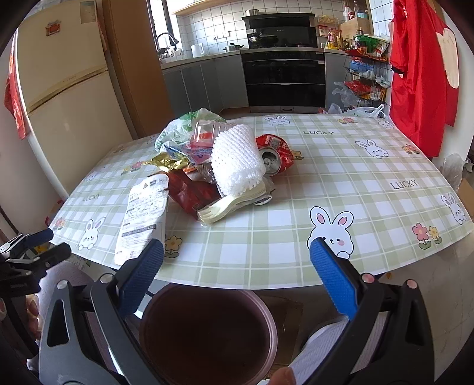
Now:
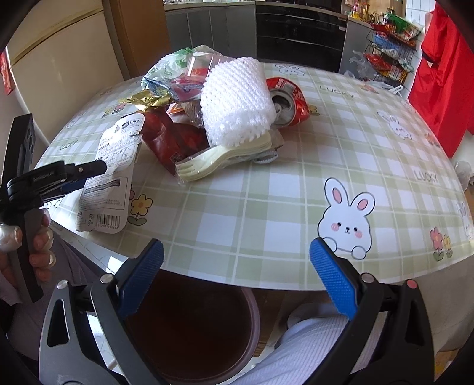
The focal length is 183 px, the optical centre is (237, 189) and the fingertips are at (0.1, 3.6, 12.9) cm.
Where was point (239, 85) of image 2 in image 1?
[237, 150]
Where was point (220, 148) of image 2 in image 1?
[229, 197]
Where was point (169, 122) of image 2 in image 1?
[189, 180]
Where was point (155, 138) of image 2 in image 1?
[179, 193]
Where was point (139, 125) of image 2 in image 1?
[165, 183]
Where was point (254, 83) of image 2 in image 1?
[248, 147]
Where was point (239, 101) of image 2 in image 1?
[239, 162]
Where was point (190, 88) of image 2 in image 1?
[202, 154]
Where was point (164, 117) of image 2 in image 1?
[184, 176]
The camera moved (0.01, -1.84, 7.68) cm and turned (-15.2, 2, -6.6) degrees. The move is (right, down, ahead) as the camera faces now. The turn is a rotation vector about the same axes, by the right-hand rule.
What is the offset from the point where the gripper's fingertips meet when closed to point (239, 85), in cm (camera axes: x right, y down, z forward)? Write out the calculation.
In image 1: (237, 150)
Lens distortion: too large to triangulate
Depth ≈ 16.6 cm
Right of the camera ≈ 0.2 cm
Down from the camera ≈ -10.7 cm
Offset = (right, down, depth) − fingertips = (0.2, -10.7, 16.6) − (0.1, 3.6, 12.9) = (0.1, -14.3, 3.7) cm
If I closed now, would that point be between the fingertips? no
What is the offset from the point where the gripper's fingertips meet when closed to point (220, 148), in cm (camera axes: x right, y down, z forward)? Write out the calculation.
In image 1: (229, 197)
Lens distortion: small
Without the rotation = (229, 197) rotated by (15.2, -2, 6.6) degrees = (224, 146)
Parallax in x = 224 − 220 = 4 px, too small to triangulate
Depth ≈ 20.0 cm
Right of the camera = (x − centre x) × depth ÷ focal length = (220 − 237) × 20.0 ÷ 183 = -1.9 cm
Down from the camera = (y − centre y) × depth ÷ focal length = (148 − 189) × 20.0 ÷ 183 = -4.5 cm
Offset = (right, down, depth) − fingertips = (-1.9, -4.5, 20.0) − (0.1, 3.6, 12.9) = (-2.0, -8.1, 7.1) cm
If I closed now, would that point be between the fingertips? no
